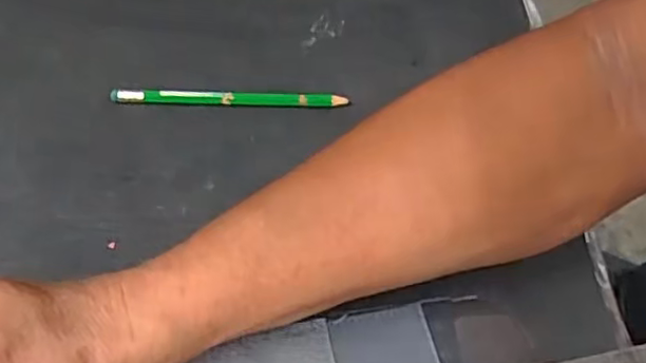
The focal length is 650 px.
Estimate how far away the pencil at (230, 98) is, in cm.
38.7
